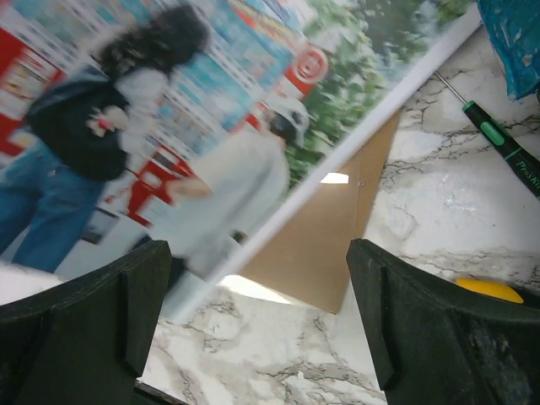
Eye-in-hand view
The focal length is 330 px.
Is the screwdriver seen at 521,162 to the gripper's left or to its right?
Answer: right
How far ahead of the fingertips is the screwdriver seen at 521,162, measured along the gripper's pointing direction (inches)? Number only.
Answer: 3.6
